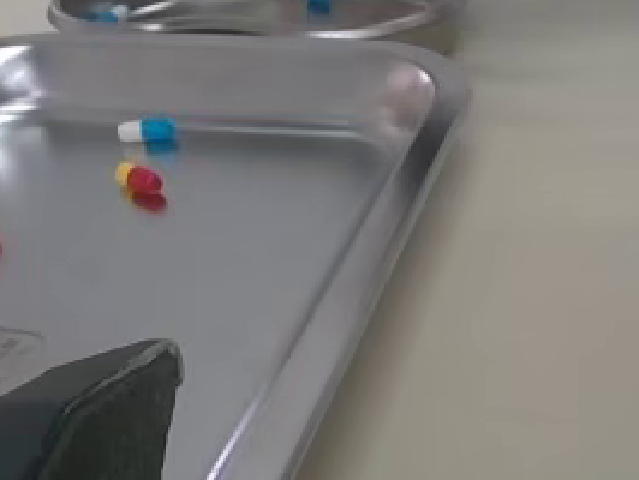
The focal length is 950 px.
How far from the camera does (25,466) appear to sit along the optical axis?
7.1cm

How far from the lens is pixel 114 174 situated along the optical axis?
320mm

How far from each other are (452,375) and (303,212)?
8.9 cm

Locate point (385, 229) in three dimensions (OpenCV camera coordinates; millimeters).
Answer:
(17, -2, 236)

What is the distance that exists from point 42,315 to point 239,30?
147 millimetres

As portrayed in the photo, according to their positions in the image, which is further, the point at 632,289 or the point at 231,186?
the point at 231,186

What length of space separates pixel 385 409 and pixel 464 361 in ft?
0.077

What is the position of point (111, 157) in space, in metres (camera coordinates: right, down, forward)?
(-0.069, -0.028, 0.331)

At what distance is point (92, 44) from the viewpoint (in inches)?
14.09

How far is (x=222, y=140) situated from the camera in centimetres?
33.3

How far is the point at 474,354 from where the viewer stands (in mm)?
219

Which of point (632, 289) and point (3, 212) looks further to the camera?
point (3, 212)

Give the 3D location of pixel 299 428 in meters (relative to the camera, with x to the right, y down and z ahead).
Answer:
(-0.004, 0.036, 0.179)

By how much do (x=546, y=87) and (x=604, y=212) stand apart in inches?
3.52

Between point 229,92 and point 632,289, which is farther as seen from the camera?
point 229,92

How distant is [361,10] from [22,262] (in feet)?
0.690

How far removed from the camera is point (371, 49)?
0.318 meters

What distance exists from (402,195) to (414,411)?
65 millimetres

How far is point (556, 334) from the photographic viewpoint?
0.729ft

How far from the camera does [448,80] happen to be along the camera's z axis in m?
0.297

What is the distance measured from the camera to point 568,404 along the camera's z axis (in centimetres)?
20.2
